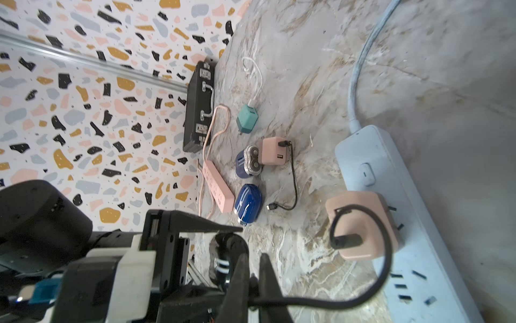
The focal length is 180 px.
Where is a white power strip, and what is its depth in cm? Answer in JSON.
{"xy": [427, 294], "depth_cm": 11.7}
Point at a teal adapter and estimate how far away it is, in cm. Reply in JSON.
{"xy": [248, 116], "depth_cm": 36.9}
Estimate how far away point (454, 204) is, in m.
0.129
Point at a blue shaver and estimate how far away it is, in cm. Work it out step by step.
Location: (248, 202)
Endpoints: (235, 201), (260, 209)
Apparent span = sqrt((260 - 235)**2 + (209 - 201)**2) = 26 px
Physical span ~ 5.2 cm
Depth = focal length * physical span / apparent span = 180 * 5.2 / 26 = 36.0 cm
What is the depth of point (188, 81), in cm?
84.1
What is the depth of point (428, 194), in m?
0.142
